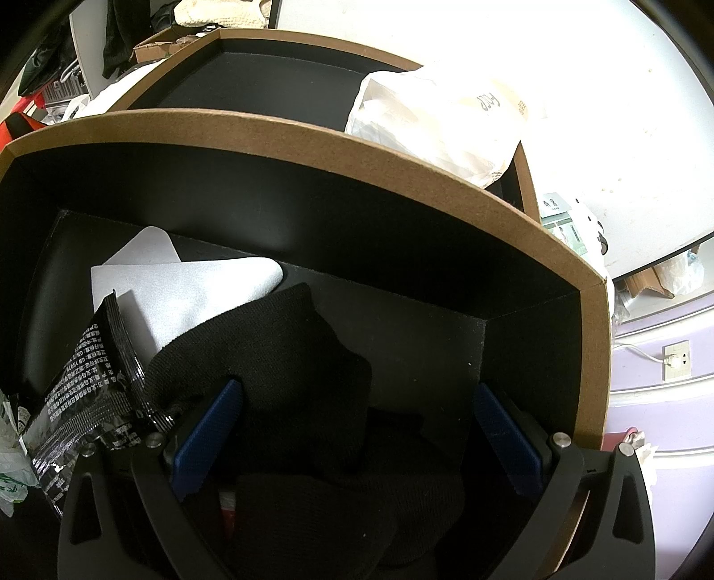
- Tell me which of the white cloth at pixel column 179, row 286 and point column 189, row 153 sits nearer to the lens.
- Point column 189, row 153.
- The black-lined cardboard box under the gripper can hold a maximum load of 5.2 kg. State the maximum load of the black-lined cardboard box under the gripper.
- The box can hold a maximum load of 5.2 kg.
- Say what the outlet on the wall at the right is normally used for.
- Supplying electrical power
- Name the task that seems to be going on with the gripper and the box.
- Picking up items from a box
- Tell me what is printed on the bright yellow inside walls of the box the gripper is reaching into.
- The inside walls of that box are black, not bright yellow, and no printing is visible on them.
